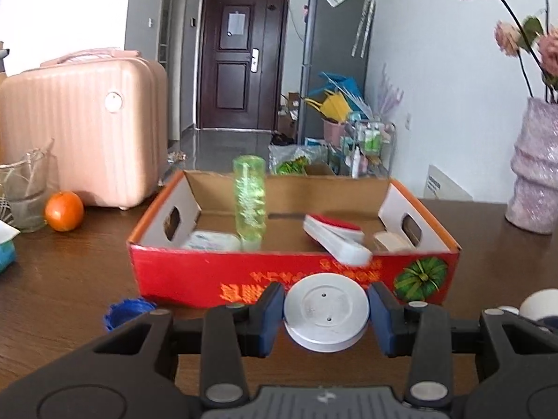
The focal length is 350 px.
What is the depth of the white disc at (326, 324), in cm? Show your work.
True size ≈ 3.2 cm
Opposite edges: (326, 273), (326, 352)
Apparent size = 352 - 273 = 79 px
Distance = focal length × true size / apparent size = 350 × 3.2 / 79 = 14.2 cm
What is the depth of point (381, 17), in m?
2.456
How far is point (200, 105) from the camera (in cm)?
443.0
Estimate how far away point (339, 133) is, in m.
2.520
